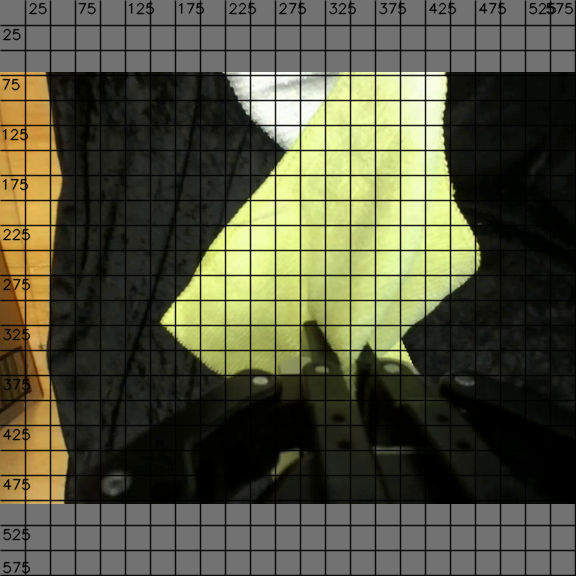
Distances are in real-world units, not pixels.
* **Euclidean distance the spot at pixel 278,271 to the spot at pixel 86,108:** 22.1 cm.
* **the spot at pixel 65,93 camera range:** 29.3 cm.
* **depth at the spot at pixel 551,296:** 31.3 cm.
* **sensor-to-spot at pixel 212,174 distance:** 30.1 cm.
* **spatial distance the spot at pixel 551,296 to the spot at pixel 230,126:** 24.5 cm.
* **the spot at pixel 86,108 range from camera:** 29.4 cm.
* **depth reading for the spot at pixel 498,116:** 29.0 cm.
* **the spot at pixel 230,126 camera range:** 29.4 cm.
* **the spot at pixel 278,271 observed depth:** 16.5 cm.
